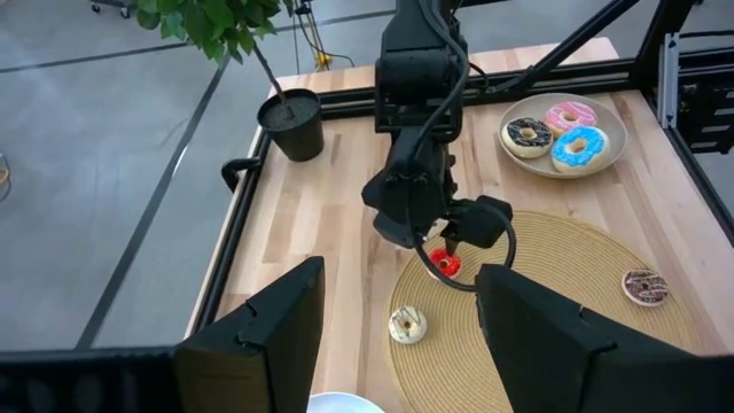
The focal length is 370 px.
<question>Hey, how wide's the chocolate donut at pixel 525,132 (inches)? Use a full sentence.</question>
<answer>The breadth of the chocolate donut at pixel 525,132 is about 3.1 in.</answer>
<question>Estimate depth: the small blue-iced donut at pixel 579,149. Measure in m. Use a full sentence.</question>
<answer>The distance between the lens and the small blue-iced donut at pixel 579,149 is 0.571 m.</answer>
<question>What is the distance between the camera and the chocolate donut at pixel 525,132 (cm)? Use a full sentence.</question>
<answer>From where the picture was taken, the chocolate donut at pixel 525,132 is about 62.5 cm away.</answer>
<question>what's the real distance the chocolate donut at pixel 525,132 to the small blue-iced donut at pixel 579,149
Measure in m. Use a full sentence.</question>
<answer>The real-world distance between the chocolate donut at pixel 525,132 and the small blue-iced donut at pixel 579,149 is approximately 0.090 m.</answer>
